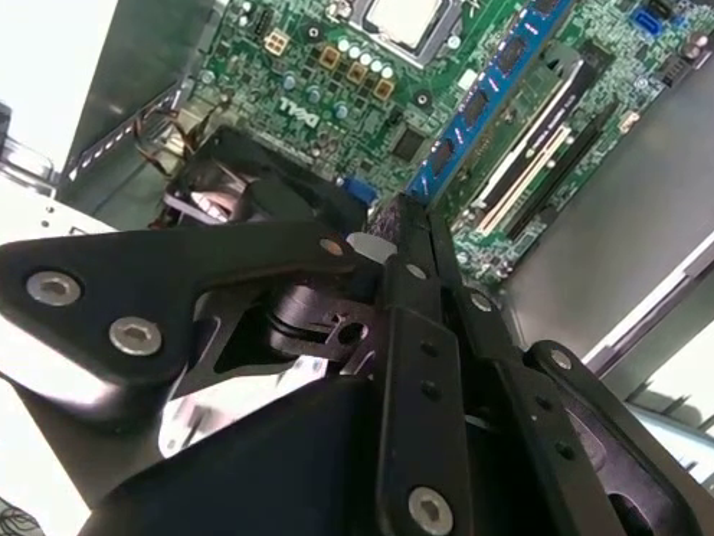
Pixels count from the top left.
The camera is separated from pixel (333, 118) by 357 millimetres.
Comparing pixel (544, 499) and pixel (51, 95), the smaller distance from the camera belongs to pixel (544, 499).
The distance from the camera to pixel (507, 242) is 392 millimetres.
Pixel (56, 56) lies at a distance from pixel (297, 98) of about 163 millimetres.
